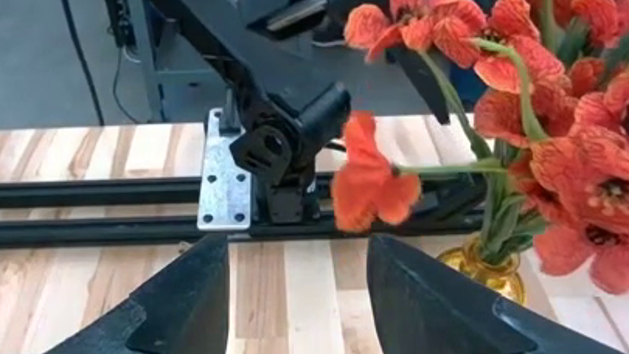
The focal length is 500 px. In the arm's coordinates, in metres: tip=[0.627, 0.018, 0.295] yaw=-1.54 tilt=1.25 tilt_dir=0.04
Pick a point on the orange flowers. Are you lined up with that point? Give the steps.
Orange flowers: pixel (620, 166)
Spot straight below the gripper: below the picture
Error right in the picture ≈ 0.098 m
Error up in the picture ≈ 0.042 m
Picture right, in the arm's axes = (cos(yaw), sin(yaw)) = (cos(-1.54), sin(-1.54)) = (0.031, -1.000)
Picture up, in the arm's axes = (-sin(yaw), cos(yaw)) = (1.000, 0.031)
Move = error right × picture right + error up × picture up = 0.098 × (0.031, -1.000) + 0.042 × (1.000, 0.031) = (0.045, -0.097) m
New position = tip + move = (0.627, 0.018) + (0.045, -0.097) = (0.672, -0.079) m
Length of the move = √(0.045² + (-0.097)²) = 0.107 m
Lined up (within 0.02 m)? 0.107 ≥ 0.02, so no
